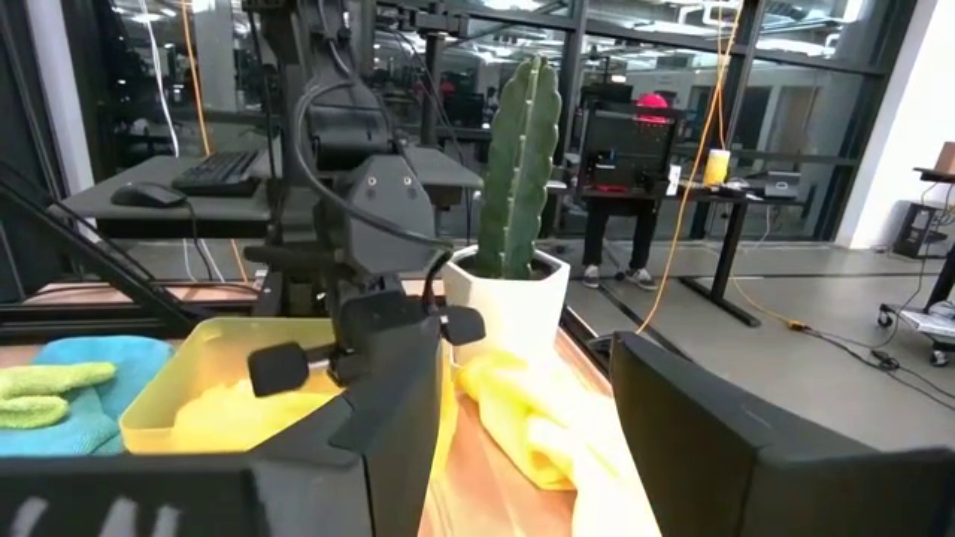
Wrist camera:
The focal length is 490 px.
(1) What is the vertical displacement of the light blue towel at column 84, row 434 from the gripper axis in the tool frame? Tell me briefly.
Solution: About 20.3 cm down.
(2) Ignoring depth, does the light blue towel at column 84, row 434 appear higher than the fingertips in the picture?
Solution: No.
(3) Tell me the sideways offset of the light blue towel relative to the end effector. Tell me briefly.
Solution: About 33.2 cm left.
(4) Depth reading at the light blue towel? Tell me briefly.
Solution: Somewhere near 38.5 cm.
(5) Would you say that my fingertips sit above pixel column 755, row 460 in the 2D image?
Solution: Yes.
